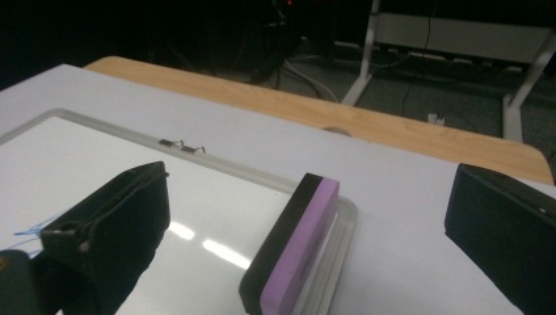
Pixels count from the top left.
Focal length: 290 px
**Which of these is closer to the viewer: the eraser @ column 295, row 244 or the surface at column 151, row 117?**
The eraser @ column 295, row 244.

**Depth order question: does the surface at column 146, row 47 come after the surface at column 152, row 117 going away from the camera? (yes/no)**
Yes.

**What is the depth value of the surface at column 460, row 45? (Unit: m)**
About 1.394 m.

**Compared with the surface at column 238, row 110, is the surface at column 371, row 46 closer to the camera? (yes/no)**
No.

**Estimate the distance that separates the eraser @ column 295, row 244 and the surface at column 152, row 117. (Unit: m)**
About 0.314 m.

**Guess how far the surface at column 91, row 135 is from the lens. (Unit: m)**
About 0.366 m.

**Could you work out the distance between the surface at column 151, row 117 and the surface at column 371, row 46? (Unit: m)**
About 1.451 m.

